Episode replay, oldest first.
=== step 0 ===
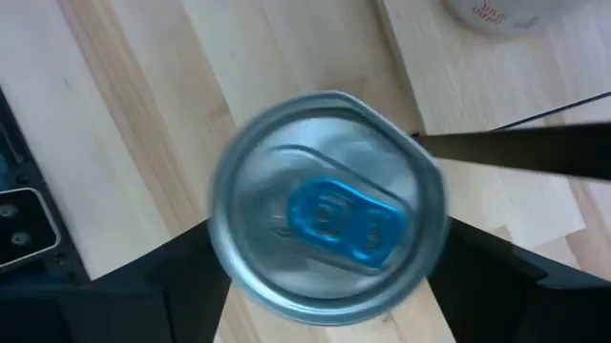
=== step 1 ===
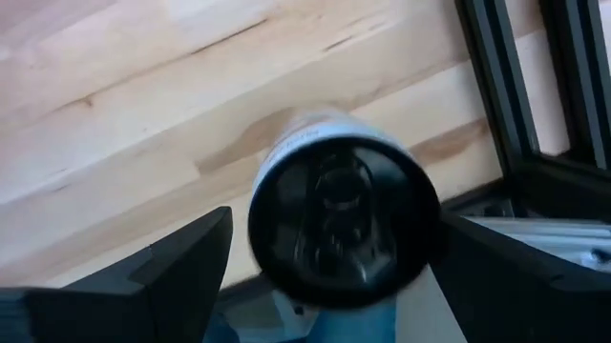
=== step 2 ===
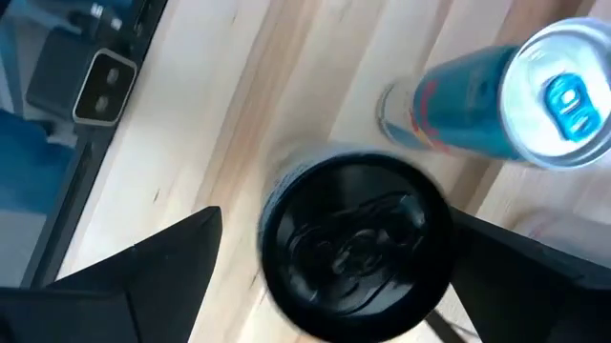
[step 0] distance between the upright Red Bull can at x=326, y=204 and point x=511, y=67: 133 mm
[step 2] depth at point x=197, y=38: 214 mm
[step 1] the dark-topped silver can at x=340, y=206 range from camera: 104 mm
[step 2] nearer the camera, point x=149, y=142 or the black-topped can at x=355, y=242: the black-topped can at x=355, y=242
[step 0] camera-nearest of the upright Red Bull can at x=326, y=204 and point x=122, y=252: the upright Red Bull can at x=326, y=204
